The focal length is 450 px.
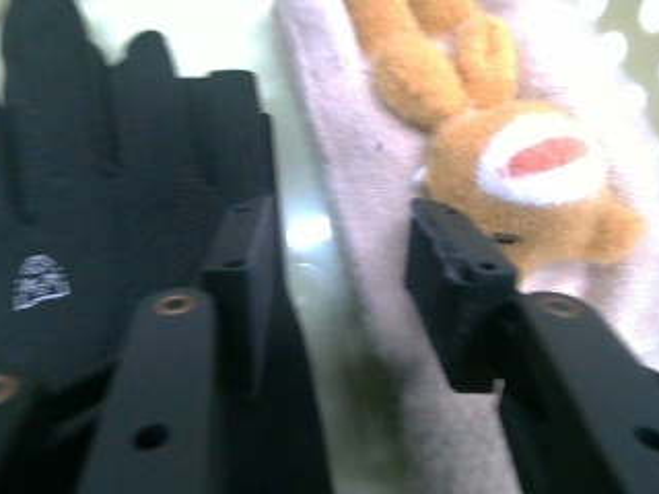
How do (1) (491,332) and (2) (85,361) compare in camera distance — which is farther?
(2) (85,361)

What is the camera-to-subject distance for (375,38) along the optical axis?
121 mm

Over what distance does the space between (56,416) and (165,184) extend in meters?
0.07

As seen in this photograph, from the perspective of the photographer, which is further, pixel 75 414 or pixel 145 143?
pixel 145 143

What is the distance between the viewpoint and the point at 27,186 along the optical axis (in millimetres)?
120

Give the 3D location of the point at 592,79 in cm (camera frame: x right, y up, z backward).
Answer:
(6.7, 4.3, -11.6)

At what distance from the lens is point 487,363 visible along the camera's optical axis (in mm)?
79

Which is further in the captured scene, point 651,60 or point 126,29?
point 126,29

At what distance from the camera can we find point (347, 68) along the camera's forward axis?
12.4 cm

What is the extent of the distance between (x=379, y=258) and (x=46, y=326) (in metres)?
0.09

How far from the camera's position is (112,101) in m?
0.13

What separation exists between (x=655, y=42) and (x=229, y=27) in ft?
0.41

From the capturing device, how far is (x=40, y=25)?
5.31 inches

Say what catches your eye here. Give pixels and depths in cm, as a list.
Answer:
- pale pink cloth (361, 186): 11.4 cm
- orange plush animal (513, 155): 9.2 cm
- black glove (83, 186): 12.0 cm

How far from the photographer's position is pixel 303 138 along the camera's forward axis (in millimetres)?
151

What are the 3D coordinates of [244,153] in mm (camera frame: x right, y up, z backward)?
(-25, 27, -128)

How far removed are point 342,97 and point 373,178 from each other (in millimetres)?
27

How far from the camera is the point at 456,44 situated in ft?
0.39
